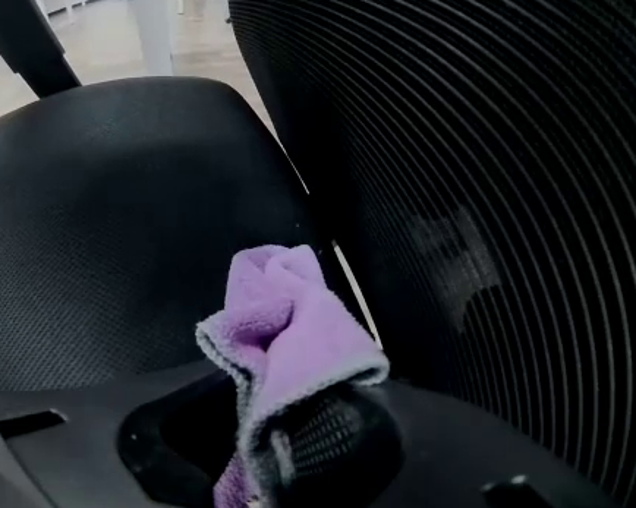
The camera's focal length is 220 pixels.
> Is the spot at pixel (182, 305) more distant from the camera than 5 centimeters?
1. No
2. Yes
2. Yes
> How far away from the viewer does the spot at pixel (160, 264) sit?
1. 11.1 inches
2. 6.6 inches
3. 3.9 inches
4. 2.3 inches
3. 3.9 inches
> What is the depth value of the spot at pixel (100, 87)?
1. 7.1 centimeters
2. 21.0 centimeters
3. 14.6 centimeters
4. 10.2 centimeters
4. 10.2 centimeters
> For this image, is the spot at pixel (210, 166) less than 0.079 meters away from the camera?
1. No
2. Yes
1. No
